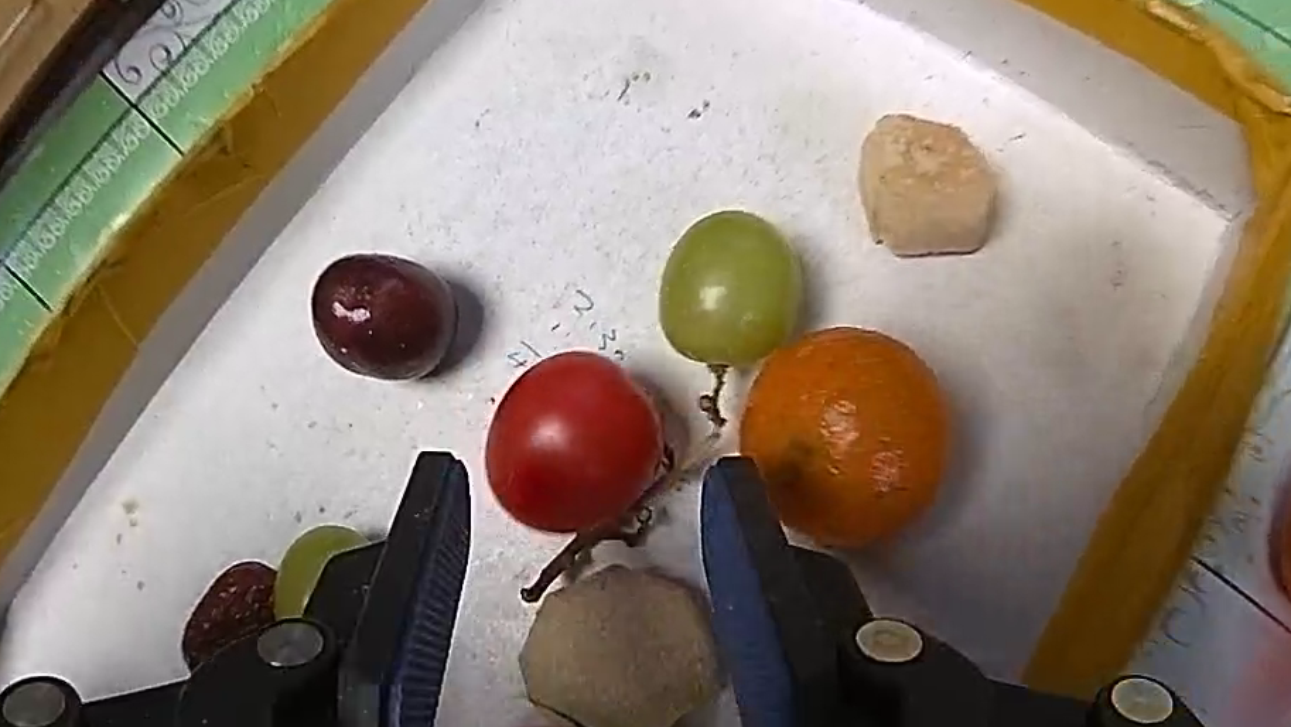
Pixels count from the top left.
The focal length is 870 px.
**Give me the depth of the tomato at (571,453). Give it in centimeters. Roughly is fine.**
14 cm

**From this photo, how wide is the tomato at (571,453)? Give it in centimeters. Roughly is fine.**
3 cm

